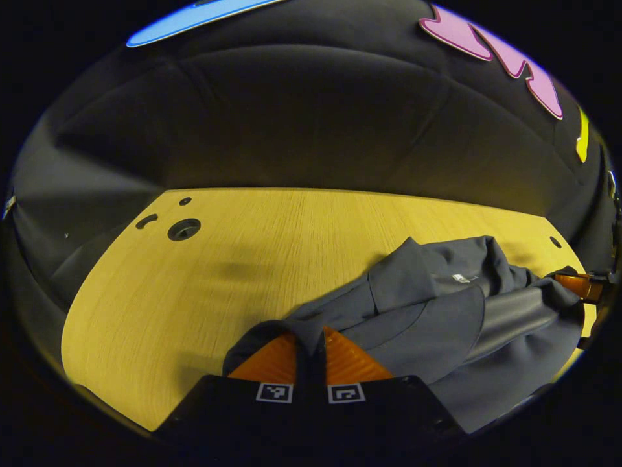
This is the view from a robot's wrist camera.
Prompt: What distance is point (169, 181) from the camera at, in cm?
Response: Around 32.0 cm.

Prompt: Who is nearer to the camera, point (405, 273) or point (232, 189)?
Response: It looks like point (405, 273) is nearer.

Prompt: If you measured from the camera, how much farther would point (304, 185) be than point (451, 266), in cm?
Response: By about 12.8 cm.

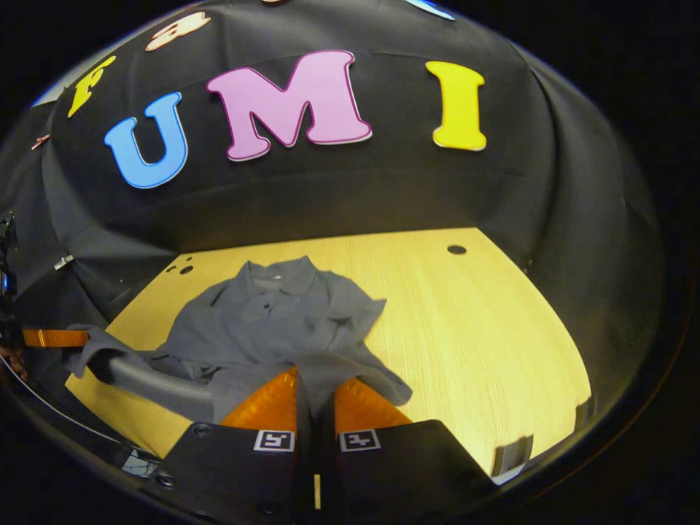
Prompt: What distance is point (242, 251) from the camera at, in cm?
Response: Around 69.4 cm.

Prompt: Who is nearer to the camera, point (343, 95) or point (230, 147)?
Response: It looks like point (343, 95) is nearer.

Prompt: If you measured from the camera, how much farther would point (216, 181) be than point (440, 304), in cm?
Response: By about 10.4 cm.

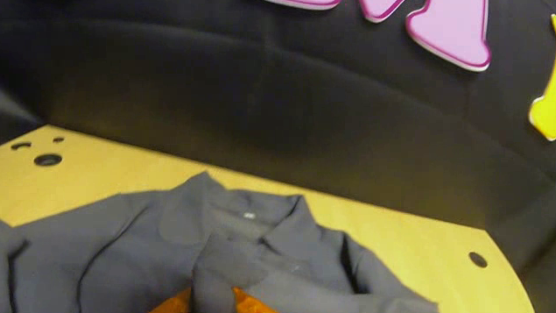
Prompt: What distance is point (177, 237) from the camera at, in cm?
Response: Around 31.0 cm.

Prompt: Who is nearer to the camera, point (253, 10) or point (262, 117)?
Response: It looks like point (253, 10) is nearer.

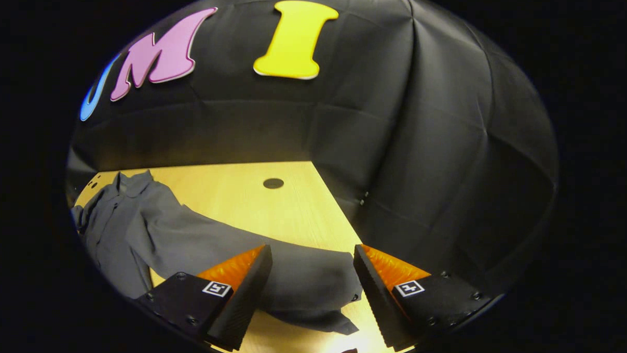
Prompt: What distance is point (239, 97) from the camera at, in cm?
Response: Around 34.0 cm.

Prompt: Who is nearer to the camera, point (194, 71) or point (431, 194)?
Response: It looks like point (194, 71) is nearer.

